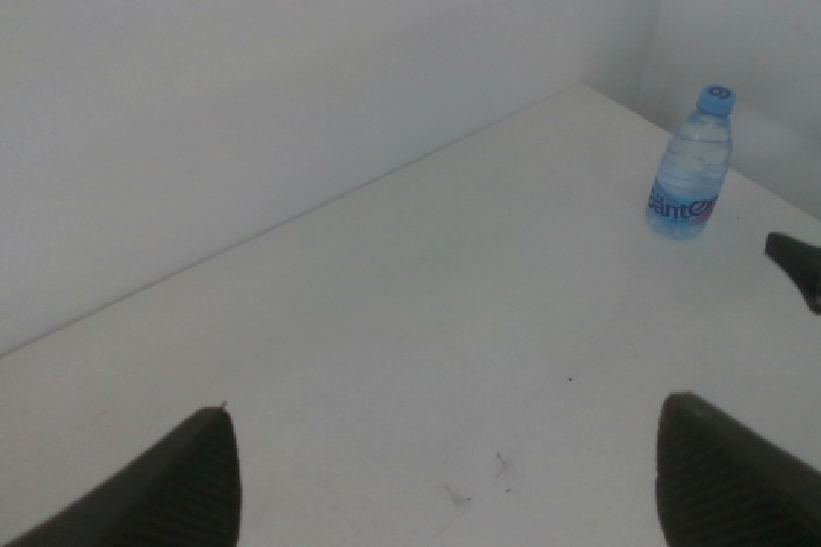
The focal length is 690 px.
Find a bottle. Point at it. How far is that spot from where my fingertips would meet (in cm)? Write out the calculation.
Where the fingertips would meet: at (449, 452), depth ≈ 11.9 cm
Bottle: at (694, 164), depth ≈ 66.3 cm
Forward = object depth − fingertip depth = 66.3 − 11.9 = 54.4 cm
Right of the fingertips ≈ 25.3 cm
Down from the fingertips ≈ -13.5 cm
Distance = √(forward² + right² + down²) = √(54.4² + 25.3² + (-13.5)²) = 61.5 cm
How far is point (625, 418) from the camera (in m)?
0.591
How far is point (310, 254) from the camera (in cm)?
74.2
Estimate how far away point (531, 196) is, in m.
0.793
